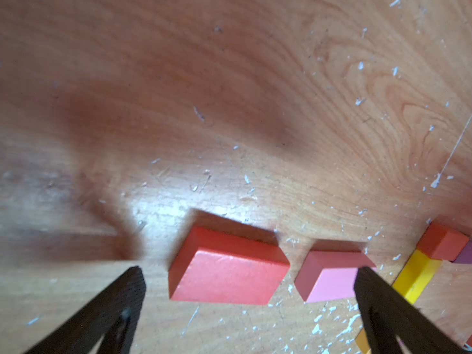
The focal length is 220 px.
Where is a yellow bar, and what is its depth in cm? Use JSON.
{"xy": [421, 267], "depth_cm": 20.9}
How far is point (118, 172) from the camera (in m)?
0.085
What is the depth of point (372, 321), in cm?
8.2
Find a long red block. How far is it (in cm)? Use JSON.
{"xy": [226, 268], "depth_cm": 10.5}
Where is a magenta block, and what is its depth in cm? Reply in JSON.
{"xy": [327, 275], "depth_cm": 14.1}
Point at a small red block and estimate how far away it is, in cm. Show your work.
Location: (442, 242)
Endpoints: (432, 258), (451, 228)
Apparent size = √((451 - 432)² + (258 - 228)²) = 36 px
Physical size ≈ 3.2 cm
Depth = focal length · physical size / apparent size = 220 · 3.2 / 36 = 19.6 cm
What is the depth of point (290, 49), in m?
0.095
